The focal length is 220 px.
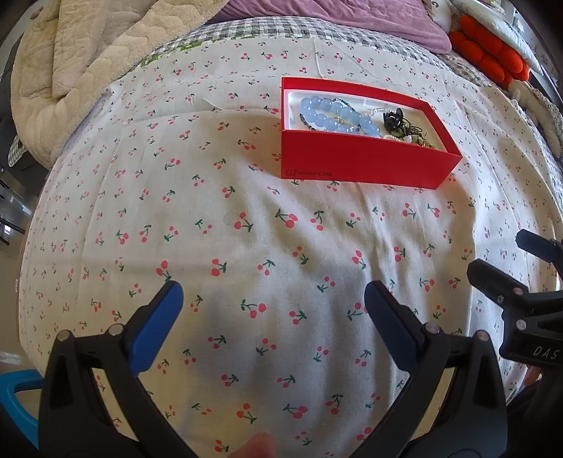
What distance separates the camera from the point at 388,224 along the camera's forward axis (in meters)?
0.17

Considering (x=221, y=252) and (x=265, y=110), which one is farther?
(x=265, y=110)

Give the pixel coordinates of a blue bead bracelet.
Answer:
(334, 116)

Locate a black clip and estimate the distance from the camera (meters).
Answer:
[393, 119], 0.169 meters

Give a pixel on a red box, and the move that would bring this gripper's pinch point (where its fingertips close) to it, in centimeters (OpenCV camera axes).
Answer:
(362, 165), offset (7.9, -8.4, 4.1)

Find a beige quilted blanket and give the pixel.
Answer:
(70, 63)

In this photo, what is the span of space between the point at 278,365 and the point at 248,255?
8.5 cm

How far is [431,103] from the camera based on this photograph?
0.791 feet

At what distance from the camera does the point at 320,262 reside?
0.528 feet

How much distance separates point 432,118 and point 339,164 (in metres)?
0.14

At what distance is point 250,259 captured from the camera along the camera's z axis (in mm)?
160

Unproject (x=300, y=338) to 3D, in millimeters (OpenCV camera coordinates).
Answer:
(20, 81, 136)

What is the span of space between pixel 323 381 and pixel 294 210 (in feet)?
0.45

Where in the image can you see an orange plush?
(493,56)

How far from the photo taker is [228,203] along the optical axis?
0.18 metres

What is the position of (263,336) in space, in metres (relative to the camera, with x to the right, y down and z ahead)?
(-0.006, 0.079, 0.136)

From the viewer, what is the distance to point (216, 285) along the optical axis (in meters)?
0.15

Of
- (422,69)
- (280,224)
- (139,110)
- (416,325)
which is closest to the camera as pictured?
(416,325)

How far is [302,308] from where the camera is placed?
0.15 m

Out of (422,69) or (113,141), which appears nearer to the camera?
(113,141)

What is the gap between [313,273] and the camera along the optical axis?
0.518 ft

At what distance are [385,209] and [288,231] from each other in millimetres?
92
